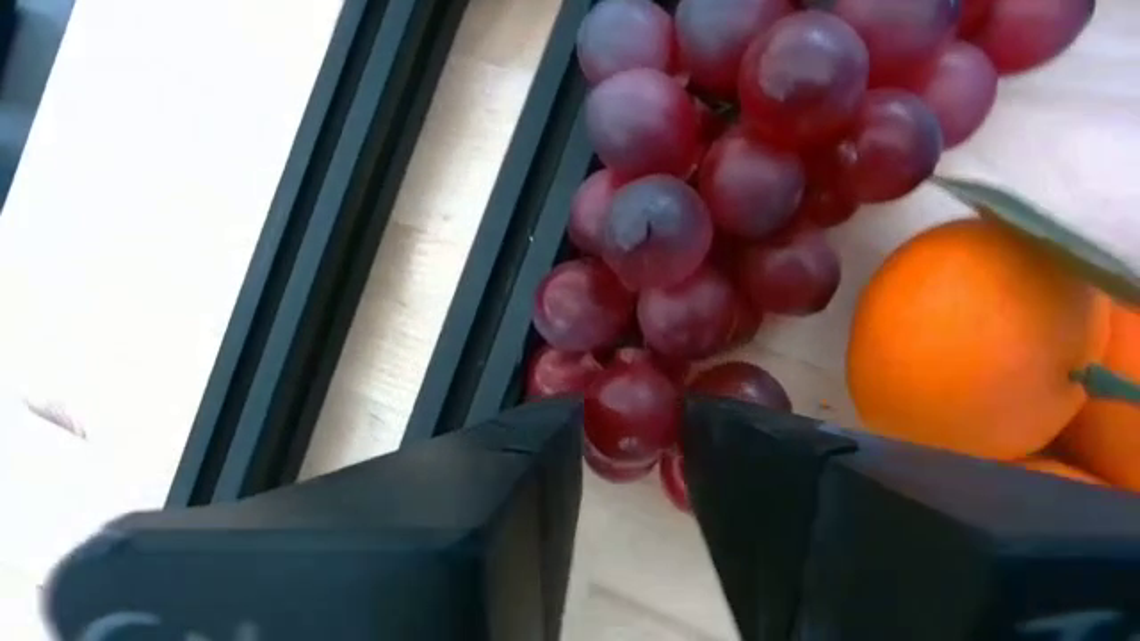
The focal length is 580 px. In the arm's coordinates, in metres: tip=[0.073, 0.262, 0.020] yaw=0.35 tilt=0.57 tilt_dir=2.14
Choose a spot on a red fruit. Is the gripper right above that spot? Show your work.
Red fruit: pixel (583, 301)
Spot straight below the gripper: (627, 426)
Gap right in the image ≈ -0.007 m
Gap up in the image ≈ 0.022 m
Image right, in the arm's axes = (cos(yaw), sin(yaw)) = (cos(0.35), sin(0.35)) = (0.939, 0.343)
Image up, in the arm's axes = (-sin(yaw), cos(yaw)) = (-0.343, 0.939)
Move = gap right × image right + gap up × image up = -0.007 × (0.939, 0.343) + 0.022 × (-0.343, 0.939) = (-0.014, 0.018) m
Target = tip + move = (0.073, 0.262) + (-0.014, 0.018) = (0.059, 0.280) m
Length of the move = √((-0.014)² + 0.018²) = 0.023 m
Lined up (within 0.02 m)? 0.023 ≥ 0.02, so no
